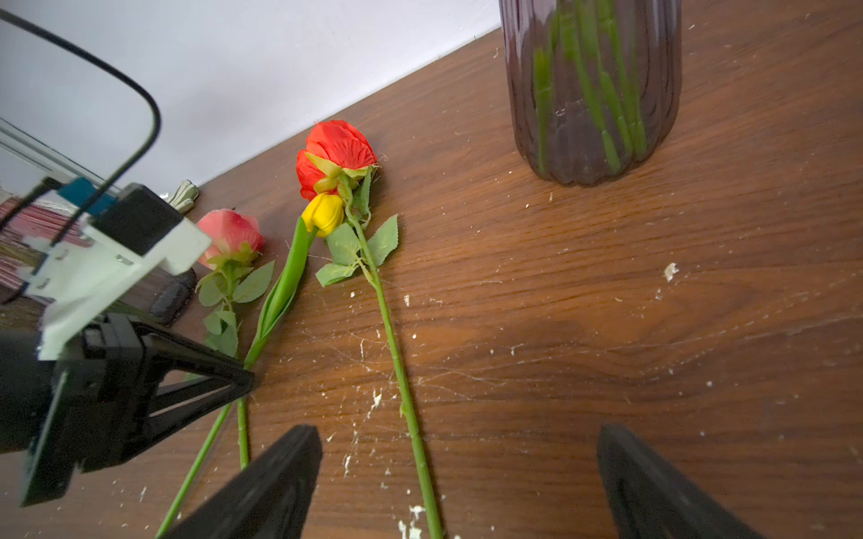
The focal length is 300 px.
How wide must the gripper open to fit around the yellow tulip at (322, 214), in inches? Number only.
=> 1.8
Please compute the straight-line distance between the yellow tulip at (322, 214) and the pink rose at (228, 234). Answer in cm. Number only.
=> 12.5
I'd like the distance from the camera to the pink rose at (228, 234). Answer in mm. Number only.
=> 338
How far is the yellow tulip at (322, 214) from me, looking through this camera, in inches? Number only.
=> 12.0
